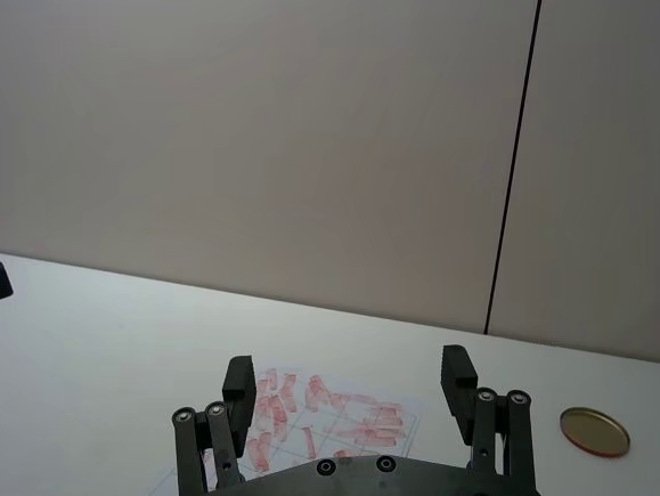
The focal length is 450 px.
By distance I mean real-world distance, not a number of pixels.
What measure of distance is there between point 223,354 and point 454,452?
30.3 centimetres

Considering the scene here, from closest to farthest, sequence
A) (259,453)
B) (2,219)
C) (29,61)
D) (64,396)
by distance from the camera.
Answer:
1. (259,453)
2. (64,396)
3. (29,61)
4. (2,219)

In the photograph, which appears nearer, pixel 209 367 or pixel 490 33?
pixel 490 33

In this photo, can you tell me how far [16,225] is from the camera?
0.846 meters

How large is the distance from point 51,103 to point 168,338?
17.18 inches

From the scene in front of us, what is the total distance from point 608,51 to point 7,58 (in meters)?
0.855

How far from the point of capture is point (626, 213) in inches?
20.71

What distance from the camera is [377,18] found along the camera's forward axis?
53.2cm

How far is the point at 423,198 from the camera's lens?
594mm

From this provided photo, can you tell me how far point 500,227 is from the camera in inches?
22.69

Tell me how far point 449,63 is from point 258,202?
324 millimetres

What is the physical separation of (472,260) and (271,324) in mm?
295

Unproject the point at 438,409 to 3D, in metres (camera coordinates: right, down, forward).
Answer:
(0.119, 0.178, 0.491)

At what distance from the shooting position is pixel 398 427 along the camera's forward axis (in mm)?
469

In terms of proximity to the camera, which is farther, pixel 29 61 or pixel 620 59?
pixel 29 61

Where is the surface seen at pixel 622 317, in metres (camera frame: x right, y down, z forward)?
(0.379, 0.090, 0.571)

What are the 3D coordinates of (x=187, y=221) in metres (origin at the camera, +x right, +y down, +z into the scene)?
(-0.228, -0.042, 0.723)

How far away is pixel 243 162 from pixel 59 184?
365 millimetres

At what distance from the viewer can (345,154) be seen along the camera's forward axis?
604 mm

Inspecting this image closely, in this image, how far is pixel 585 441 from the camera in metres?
0.445

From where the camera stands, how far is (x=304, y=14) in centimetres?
55.6

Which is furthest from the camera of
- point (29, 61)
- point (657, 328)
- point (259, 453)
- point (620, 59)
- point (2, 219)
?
point (2, 219)

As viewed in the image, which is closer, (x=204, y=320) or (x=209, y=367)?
(x=209, y=367)
